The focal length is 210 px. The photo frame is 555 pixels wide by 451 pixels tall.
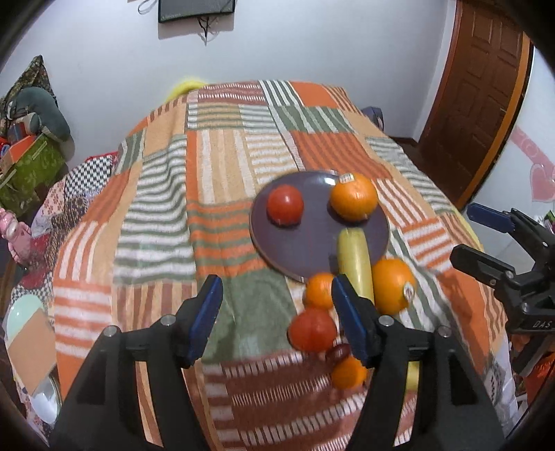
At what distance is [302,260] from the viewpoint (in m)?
0.251

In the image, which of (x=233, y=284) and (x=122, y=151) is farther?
(x=122, y=151)

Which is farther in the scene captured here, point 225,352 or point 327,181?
point 327,181

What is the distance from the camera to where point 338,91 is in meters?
0.620

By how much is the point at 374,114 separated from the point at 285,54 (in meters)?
0.720

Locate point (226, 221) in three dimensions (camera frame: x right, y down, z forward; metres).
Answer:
(-0.071, -0.004, 0.286)

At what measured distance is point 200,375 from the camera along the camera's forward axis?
0.151 m

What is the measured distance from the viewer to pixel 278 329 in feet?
0.643

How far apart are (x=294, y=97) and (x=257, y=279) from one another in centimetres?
51.7

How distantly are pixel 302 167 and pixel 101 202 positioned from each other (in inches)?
15.01

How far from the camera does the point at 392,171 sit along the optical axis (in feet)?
1.274

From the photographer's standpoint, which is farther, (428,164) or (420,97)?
(428,164)

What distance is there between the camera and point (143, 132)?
403mm

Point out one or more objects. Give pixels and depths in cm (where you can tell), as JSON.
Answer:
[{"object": "red tomato", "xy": [285, 205], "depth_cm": 26.0}, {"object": "stickered orange", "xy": [354, 198], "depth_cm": 26.3}, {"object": "dark purple plate", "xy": [302, 250], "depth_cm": 26.2}, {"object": "wooden door", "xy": [475, 97]}, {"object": "long yellow-green fruit", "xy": [356, 264], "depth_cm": 19.8}, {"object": "striped patchwork bedspread", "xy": [215, 194], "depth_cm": 31.3}]

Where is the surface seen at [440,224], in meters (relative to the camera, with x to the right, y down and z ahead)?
(0.296, 0.000, 0.306)

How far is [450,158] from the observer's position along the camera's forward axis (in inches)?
56.56

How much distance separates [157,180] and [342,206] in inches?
12.54

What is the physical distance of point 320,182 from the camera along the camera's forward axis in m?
0.329
